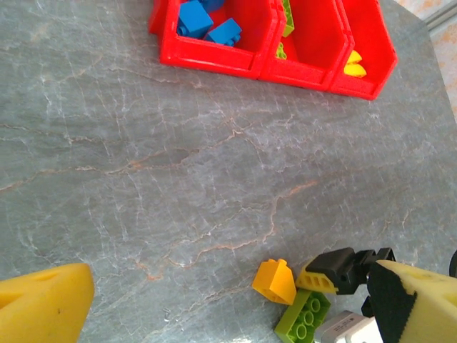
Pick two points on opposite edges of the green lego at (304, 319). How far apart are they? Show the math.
Real span ≈ 3.7 cm
Edge pixels: (287, 309), (317, 327)
Span in the image = √((317 - 287)² + (327 - 309)²) = 35 px
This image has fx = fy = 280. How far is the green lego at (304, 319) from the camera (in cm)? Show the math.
Distance from the camera = focal length × real span / span in the image = 280 × 3.7 / 35 = 29.6 cm
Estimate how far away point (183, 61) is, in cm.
28.5
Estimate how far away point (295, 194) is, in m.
0.354
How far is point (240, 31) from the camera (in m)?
0.341
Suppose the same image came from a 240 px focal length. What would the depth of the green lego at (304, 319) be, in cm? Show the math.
Distance from the camera = focal length × real span / span in the image = 240 × 3.7 / 35 = 25.4 cm
